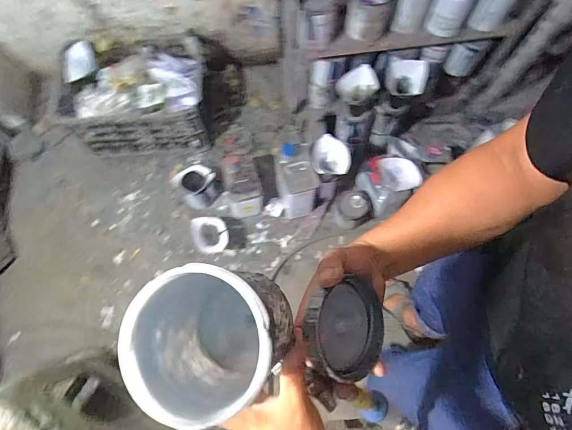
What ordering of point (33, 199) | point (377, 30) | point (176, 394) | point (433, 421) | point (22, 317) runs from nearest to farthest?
point (176, 394) → point (433, 421) → point (377, 30) → point (22, 317) → point (33, 199)

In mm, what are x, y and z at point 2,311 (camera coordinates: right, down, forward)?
(-1031, 351, 1347)

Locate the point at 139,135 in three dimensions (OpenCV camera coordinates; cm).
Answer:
(-54.1, -29.4, 137.1)

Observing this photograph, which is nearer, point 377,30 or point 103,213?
point 377,30

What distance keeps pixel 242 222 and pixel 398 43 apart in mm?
801

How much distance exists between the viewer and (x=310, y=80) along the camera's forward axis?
1.339 metres

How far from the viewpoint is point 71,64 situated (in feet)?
4.339

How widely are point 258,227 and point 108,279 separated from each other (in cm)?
57.9

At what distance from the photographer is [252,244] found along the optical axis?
1.391 m

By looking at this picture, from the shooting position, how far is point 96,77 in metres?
1.394

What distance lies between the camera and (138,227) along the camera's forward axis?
1.424 meters

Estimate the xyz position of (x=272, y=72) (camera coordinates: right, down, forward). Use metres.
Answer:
(-0.062, -0.662, 1.724)

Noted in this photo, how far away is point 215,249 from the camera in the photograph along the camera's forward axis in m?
1.298

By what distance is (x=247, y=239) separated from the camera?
4.552ft

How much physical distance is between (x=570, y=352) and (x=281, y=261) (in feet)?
3.695

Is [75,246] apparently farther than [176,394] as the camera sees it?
Yes

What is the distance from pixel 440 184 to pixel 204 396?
327 mm

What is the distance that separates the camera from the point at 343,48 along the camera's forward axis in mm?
1114

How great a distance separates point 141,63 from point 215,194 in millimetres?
534

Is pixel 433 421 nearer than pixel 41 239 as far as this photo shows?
Yes

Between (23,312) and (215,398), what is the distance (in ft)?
4.646

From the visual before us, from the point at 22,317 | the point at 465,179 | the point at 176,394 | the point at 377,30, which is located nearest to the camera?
the point at 176,394

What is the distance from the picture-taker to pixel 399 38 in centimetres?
112.6
